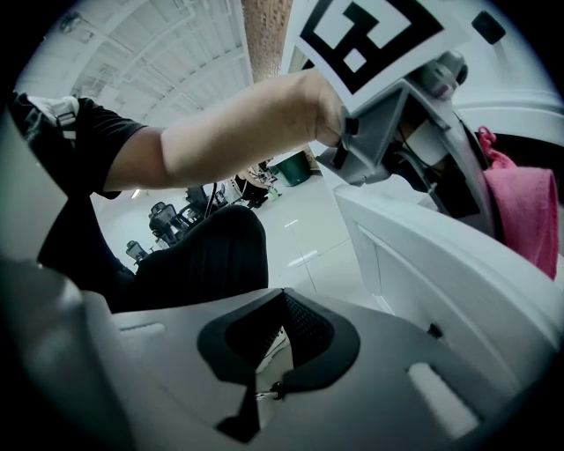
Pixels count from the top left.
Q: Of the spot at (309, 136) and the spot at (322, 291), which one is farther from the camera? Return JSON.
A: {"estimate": "spot at (322, 291)"}
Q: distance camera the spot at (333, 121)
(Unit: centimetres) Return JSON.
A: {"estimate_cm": 8.1}
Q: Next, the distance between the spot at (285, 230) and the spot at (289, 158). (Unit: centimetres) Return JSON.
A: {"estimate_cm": 170.5}
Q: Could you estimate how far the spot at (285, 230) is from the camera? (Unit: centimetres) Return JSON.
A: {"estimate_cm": 114.9}
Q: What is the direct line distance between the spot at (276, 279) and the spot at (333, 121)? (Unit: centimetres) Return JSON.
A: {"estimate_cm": 72.8}
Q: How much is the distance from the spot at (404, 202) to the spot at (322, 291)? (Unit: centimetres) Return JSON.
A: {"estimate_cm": 51.9}
